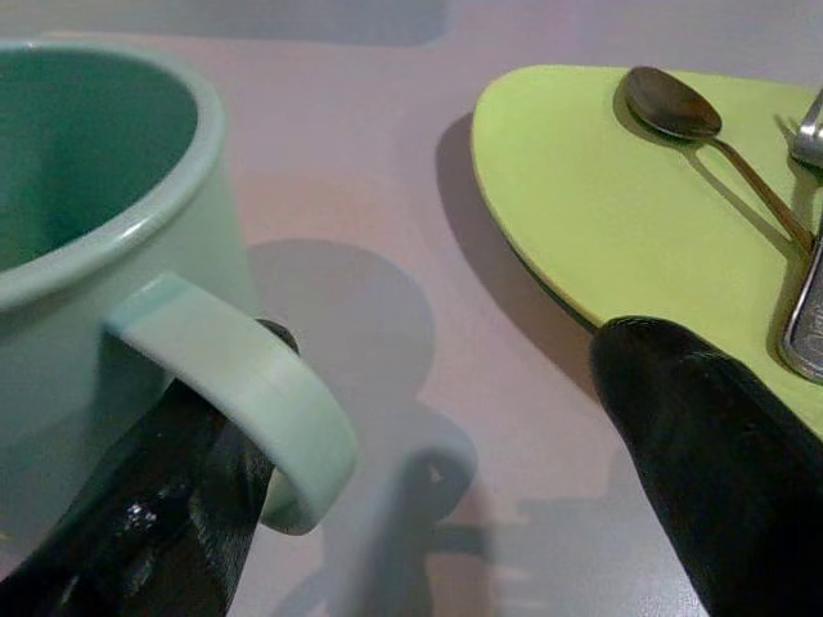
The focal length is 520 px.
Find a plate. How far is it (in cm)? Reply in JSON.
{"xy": [635, 221], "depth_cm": 20.3}
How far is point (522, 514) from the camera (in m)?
0.129
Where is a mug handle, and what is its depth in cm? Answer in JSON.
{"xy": [184, 328], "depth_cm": 7.1}
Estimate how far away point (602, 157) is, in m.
0.227
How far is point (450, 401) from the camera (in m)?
0.149
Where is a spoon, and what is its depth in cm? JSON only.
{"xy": [659, 97], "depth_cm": 25.4}
